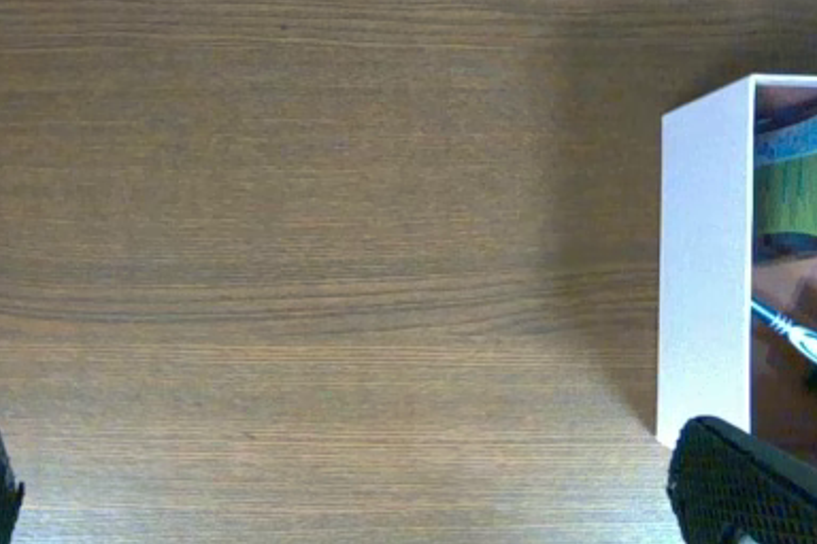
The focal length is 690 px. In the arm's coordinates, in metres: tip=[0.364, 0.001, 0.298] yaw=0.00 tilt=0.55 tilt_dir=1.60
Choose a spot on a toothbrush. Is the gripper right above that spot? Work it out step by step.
Toothbrush: pixel (813, 347)
Where the gripper would land: (362, 322)
Offset right in the picture ≈ 0.246 m
Offset up in the picture ≈ -0.009 m
Picture right, in the arm's axes = (cos(yaw), sin(yaw)) = (cos(0.00), sin(0.00)) = (1.000, 0.000)
Picture up, in the arm's axes = (-sin(yaw), cos(yaw)) = (0.000, 1.000)
Move = offset right · picture right + offset up · picture up = 0.246 · (1.000, 0.000) + (-0.009) · (0.000, 1.000) = (0.246, -0.009) m
New position = tip + move = (0.364, 0.001) + (0.246, -0.009) = (0.610, -0.008) m
Distance to move = √(0.246² + (-0.009)²) = 0.246 m
Lined up (within 0.02 m)? 0.246 ≥ 0.02, so no
